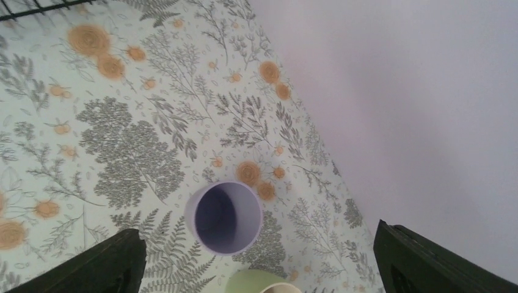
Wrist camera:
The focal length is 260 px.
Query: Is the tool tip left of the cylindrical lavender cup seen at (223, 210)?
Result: No
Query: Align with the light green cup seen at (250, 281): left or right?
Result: left
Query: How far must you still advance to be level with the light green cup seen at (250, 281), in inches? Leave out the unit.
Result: 6.6
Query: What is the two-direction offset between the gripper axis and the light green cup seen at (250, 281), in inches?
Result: left 0.8 / down 9.4
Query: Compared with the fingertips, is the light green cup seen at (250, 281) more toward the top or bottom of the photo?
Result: Bottom
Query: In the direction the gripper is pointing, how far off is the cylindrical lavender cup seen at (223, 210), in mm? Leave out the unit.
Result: 223
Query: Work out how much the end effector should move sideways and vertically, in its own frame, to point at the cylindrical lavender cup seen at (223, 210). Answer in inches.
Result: left 2.3 / down 6.5
